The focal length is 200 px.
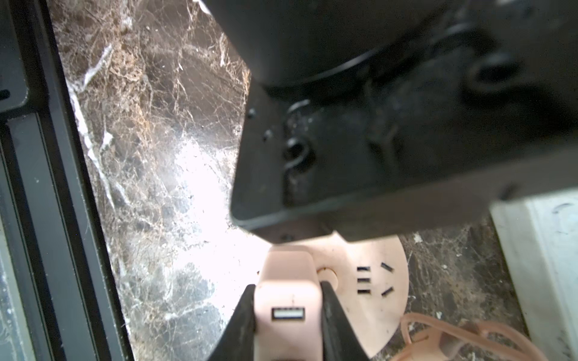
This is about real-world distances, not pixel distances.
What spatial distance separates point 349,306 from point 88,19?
26.0 centimetres

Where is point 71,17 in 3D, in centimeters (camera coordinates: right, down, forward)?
(-16.0, -11.2, 14.9)

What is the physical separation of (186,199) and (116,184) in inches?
2.04

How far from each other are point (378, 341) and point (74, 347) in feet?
0.674

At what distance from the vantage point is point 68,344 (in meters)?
0.142

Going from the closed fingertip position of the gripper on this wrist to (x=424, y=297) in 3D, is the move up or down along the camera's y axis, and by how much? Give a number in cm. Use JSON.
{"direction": "down", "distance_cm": 3.2}

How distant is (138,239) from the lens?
147 mm

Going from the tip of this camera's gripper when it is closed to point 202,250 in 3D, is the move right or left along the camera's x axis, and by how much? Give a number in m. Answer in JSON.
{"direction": "left", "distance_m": 0.062}

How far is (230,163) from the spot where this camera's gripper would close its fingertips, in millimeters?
92

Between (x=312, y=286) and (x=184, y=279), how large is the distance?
11.5 centimetres

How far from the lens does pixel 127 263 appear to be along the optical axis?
0.480ft

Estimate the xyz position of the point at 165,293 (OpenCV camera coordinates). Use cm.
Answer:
(-8.9, 7.8, 14.6)

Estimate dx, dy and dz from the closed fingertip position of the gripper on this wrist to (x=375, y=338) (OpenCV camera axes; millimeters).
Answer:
(52, 37, 25)

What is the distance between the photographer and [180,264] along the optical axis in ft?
0.482

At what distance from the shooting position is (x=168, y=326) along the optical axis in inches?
5.75

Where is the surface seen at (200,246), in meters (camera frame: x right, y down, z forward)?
(-0.064, 0.046, 0.147)

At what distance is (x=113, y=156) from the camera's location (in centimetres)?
14.8

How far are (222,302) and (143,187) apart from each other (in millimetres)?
97

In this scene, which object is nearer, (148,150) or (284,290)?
(284,290)

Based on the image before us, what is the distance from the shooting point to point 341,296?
4.68 inches

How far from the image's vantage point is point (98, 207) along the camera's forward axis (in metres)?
0.147

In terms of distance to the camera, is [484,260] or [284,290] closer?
[284,290]

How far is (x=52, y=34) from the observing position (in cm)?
14.8

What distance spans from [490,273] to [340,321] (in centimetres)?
16.0
